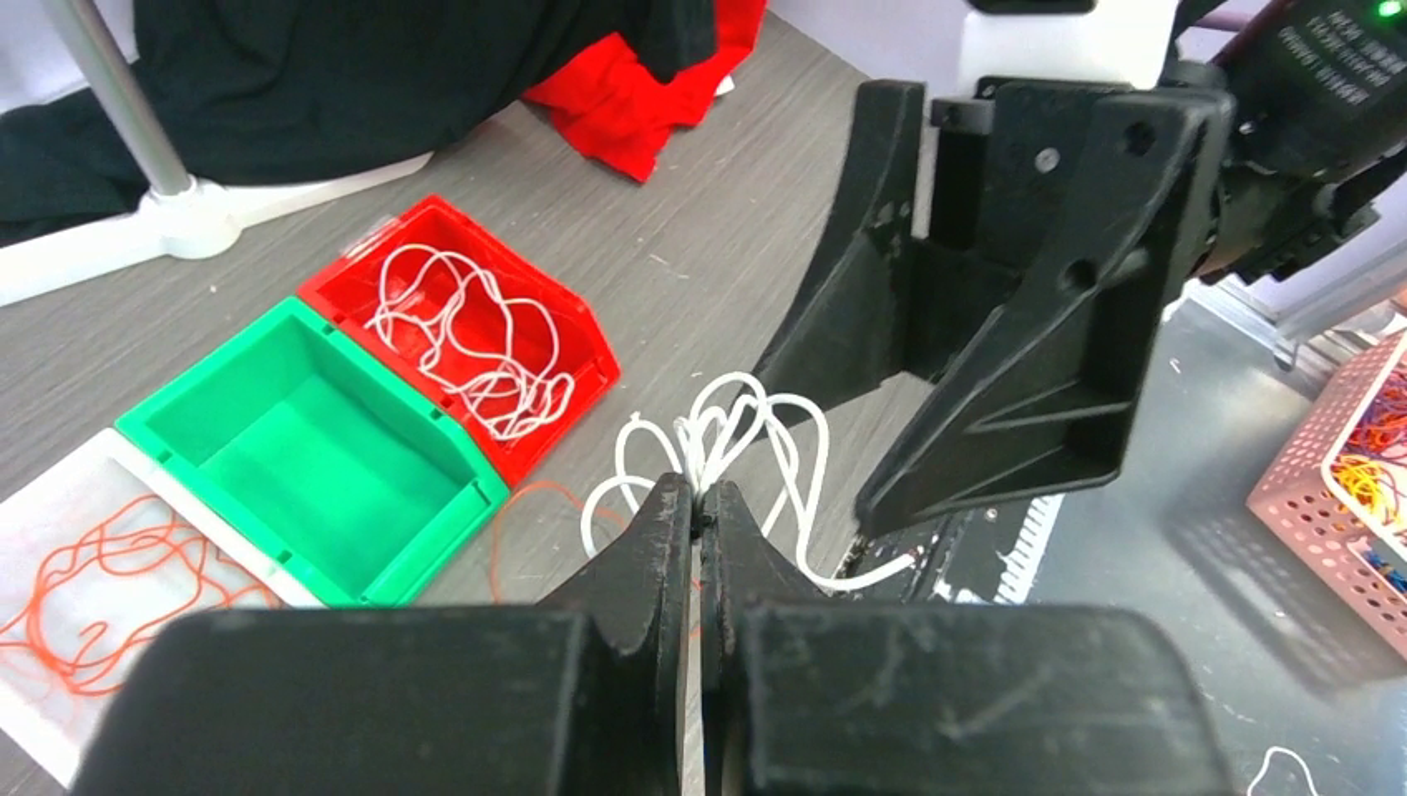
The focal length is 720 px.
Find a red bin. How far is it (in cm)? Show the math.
Position in the image: (339, 291)
Opposite edges: (370, 236), (577, 420)
Apparent size = sqrt((577 - 370)^2 + (420 - 236)^2) = 277 px
Physical size: about 18.4 cm
Distance = focal length * physical size / apparent size = 720 * 18.4 / 277 = 47.8 cm
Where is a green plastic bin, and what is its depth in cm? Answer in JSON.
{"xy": [319, 455], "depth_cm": 48.2}
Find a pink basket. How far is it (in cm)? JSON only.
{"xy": [1301, 504], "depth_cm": 61.2}
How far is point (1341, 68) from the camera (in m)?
0.190
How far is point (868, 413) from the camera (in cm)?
60.5
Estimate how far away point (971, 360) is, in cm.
17.8
